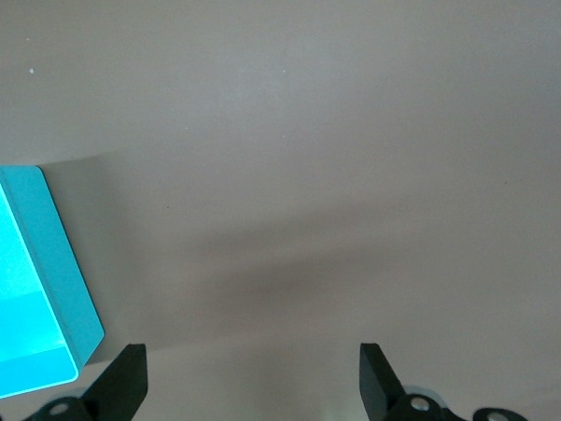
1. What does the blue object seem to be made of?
Probably plastic
2. What distance separates the teal bin at column 65, row 275 from the camera? Use meters. Return JSON.
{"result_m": 0.545}
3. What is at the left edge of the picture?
It is a bright blue, open box-like container, partly cut off by the edge.
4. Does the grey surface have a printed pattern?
No, it is plain, with only a few tiny specks and some soft shadows and reflections.
5. How far off is the point at column 328, row 60 from whoever took this picture? Use meters. Return JSON.
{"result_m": 0.513}
6. How far from the camera would you say the point at column 259, row 301 is? Use meters. Return JSON.
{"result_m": 0.592}
